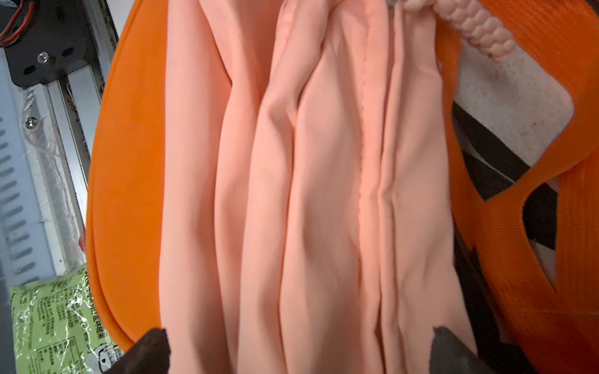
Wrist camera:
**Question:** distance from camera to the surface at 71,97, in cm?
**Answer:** 26.3 cm

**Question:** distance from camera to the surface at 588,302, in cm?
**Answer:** 18.0 cm

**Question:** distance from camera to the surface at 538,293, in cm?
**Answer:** 17.1 cm

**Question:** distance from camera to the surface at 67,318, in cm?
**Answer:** 21.7 cm

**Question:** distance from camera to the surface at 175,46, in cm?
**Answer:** 12.2 cm

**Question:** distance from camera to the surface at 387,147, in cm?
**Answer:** 11.3 cm

